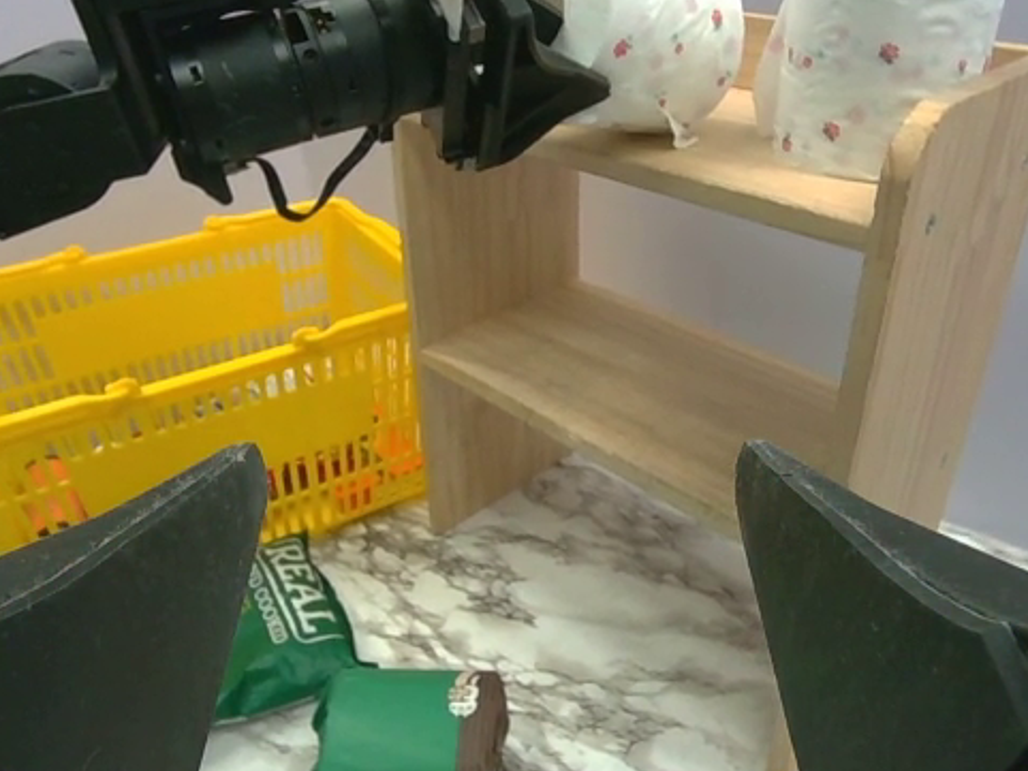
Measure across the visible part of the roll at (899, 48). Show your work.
Actual span ~ 10.9 cm
Edges: (775, 18), (983, 68)
Span in pixels = sqrt((983 - 775)**2 + (68 - 18)**2) = 214 px
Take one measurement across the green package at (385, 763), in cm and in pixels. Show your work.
Actual span ~ 11.6 cm
Edges: (318, 762), (503, 766)
Span in pixels = sqrt((503 - 318)**2 + (766 - 762)**2) = 185 px
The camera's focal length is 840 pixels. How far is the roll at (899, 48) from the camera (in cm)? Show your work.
Distance = focal length * actual span / span in pixels = 840 * 10.9 / 214 = 42.8 cm
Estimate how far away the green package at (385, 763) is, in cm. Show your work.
Distance = focal length * actual span / span in pixels = 840 * 11.6 / 185 = 52.7 cm
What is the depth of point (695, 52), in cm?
46.8
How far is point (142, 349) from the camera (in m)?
0.922
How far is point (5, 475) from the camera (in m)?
0.621
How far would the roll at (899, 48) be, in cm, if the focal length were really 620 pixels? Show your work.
Distance = focal length * actual span / span in pixels = 620 * 10.9 / 214 = 31.6 cm
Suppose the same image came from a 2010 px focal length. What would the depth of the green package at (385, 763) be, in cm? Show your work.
Distance = focal length * actual span / span in pixels = 2010 * 11.6 / 185 = 126.0 cm
